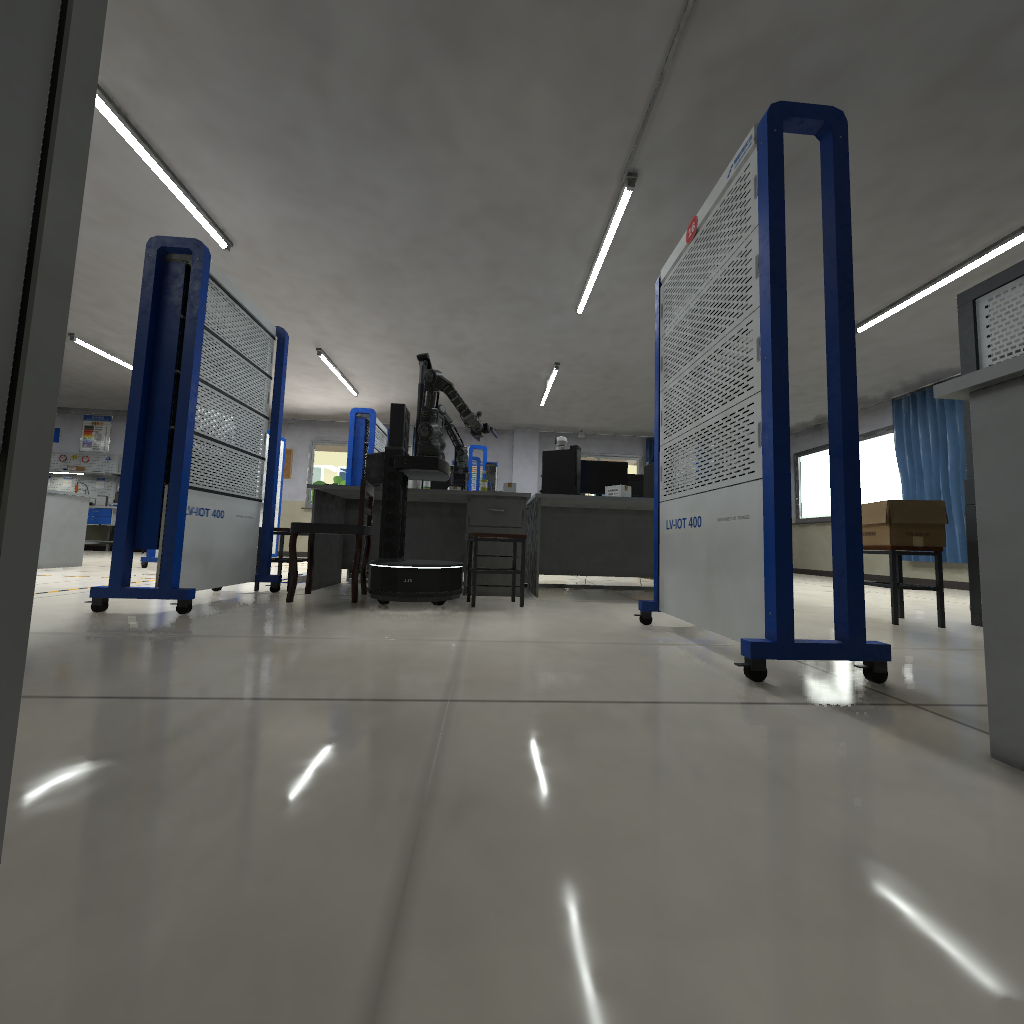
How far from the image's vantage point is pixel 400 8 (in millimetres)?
1764

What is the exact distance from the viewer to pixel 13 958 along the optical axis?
36.1 cm

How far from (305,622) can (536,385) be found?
4871 millimetres

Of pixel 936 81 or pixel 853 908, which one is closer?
pixel 853 908

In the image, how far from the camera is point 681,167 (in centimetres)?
245.6

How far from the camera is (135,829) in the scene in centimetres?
52.2

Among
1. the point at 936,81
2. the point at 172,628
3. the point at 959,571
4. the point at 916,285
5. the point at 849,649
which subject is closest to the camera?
the point at 849,649

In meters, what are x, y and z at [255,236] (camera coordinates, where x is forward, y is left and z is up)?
(3.137, 1.994, 2.142)

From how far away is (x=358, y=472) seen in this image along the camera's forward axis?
4580mm

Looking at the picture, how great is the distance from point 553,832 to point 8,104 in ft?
2.50

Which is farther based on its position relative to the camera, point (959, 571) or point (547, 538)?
point (959, 571)

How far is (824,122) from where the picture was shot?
4.405ft

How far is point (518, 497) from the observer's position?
9.915 feet

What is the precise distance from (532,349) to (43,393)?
196.97 inches

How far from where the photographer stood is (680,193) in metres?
2.64

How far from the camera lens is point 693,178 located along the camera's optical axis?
252.6cm

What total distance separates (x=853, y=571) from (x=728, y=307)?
3.333ft

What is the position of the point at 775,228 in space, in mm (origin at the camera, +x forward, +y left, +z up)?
(1294, -845, 909)

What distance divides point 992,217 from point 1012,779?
398.9cm

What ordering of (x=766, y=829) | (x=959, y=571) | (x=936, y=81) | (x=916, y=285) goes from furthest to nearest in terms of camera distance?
1. (x=959, y=571)
2. (x=916, y=285)
3. (x=936, y=81)
4. (x=766, y=829)

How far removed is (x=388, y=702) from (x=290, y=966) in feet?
1.98

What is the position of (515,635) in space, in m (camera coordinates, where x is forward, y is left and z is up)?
(1.701, -0.015, -0.521)

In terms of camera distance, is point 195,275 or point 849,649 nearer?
point 849,649
